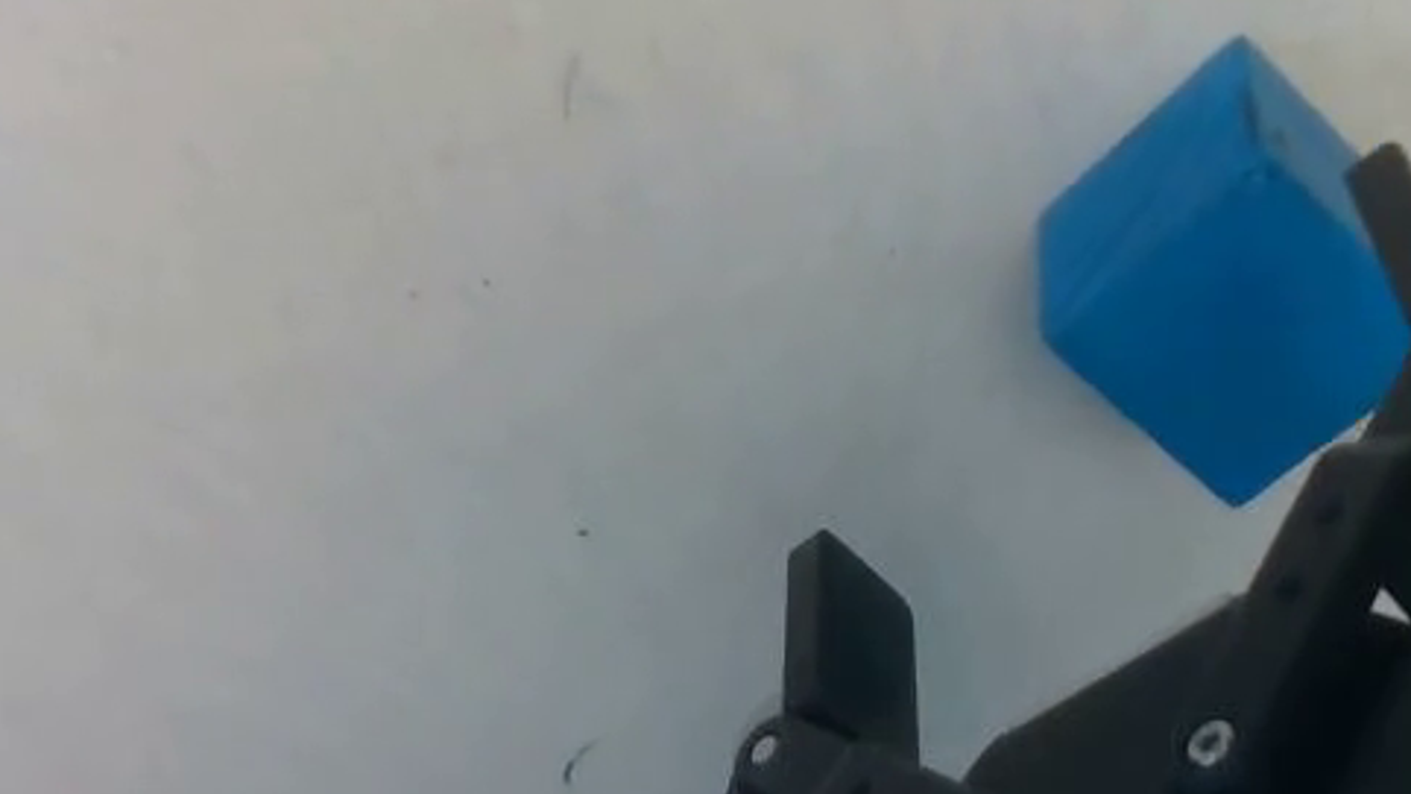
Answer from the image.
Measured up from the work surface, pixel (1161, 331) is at 5.1 centimeters.
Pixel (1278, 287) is 5.2 centimeters above the work surface.
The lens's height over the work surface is 31.3 centimeters.
